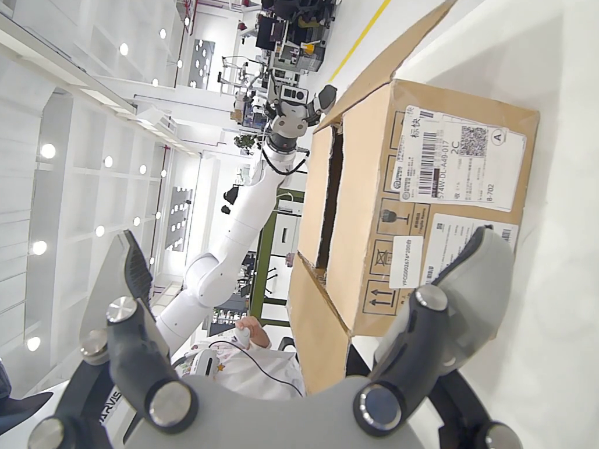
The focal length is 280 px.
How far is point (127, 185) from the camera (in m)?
6.46
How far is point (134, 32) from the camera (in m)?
5.55
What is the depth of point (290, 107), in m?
0.54
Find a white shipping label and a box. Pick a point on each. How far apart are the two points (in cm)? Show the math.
White shipping label: pixel (449, 160), depth ≈ 25.6 cm
Box: pixel (410, 166), depth ≈ 25.1 cm
Offset across the image ≈ 4.2 cm
Depth offset = 25.6 − 25.1 = 0.5 cm
Total distance = √(offset across the image² + depth offset²) = √(4.2² + 0.5²) = 4.2 cm
